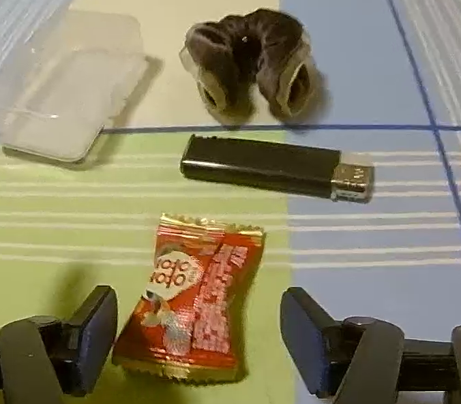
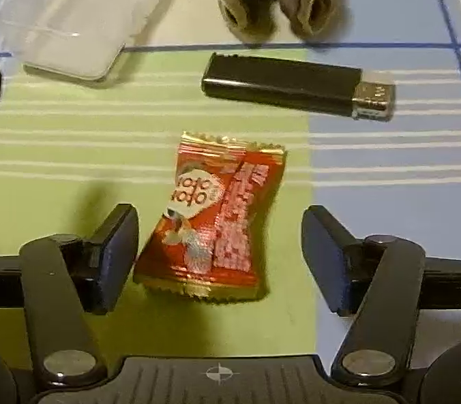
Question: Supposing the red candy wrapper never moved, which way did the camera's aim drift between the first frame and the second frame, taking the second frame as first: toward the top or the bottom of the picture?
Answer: the top

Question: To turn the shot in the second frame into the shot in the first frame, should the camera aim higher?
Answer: yes

